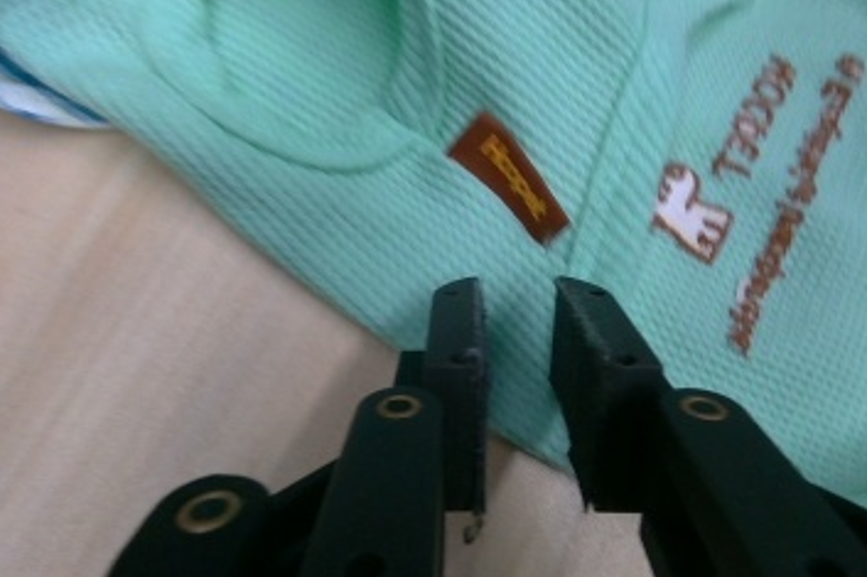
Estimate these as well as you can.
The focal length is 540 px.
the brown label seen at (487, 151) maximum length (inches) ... 1
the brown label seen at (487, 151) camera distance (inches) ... 4
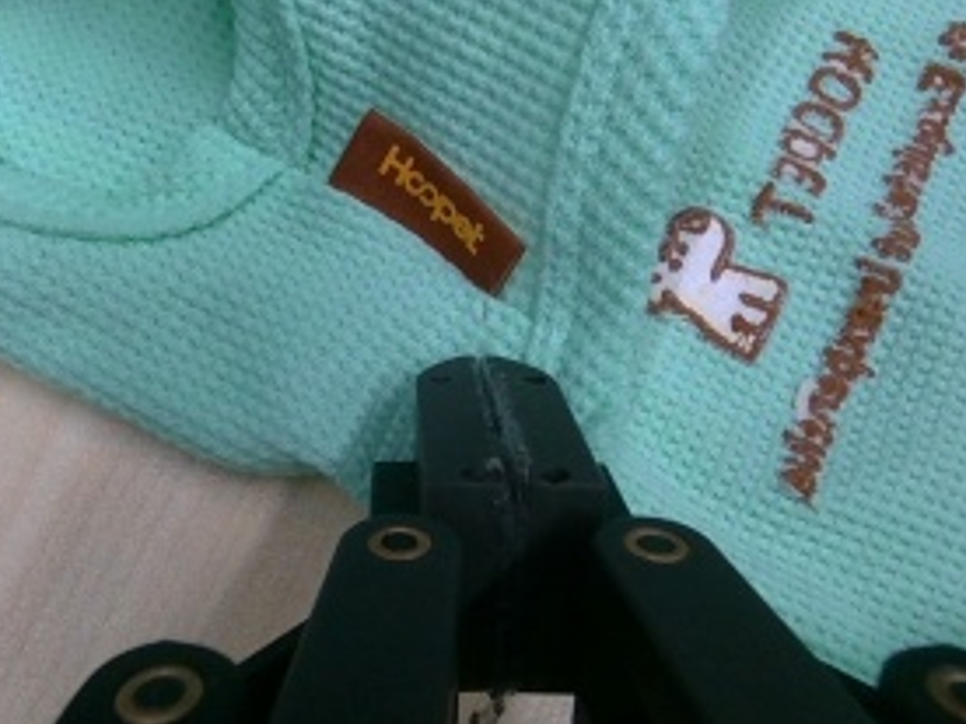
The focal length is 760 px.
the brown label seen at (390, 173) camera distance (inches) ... 4
